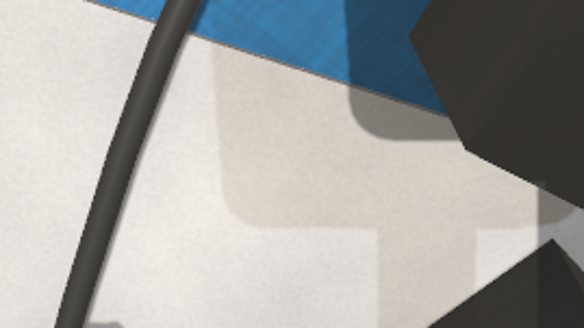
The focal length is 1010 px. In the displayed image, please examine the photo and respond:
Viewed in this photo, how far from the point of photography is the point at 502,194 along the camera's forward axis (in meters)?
0.160

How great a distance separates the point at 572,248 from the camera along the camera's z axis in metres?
0.165

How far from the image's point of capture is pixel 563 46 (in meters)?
0.110

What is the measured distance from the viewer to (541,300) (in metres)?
0.155

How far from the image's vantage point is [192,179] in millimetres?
156

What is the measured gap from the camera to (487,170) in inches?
6.22

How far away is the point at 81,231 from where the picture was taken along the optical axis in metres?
0.159

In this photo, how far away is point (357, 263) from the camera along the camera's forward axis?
6.47 inches

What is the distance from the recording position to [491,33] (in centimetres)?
12.2
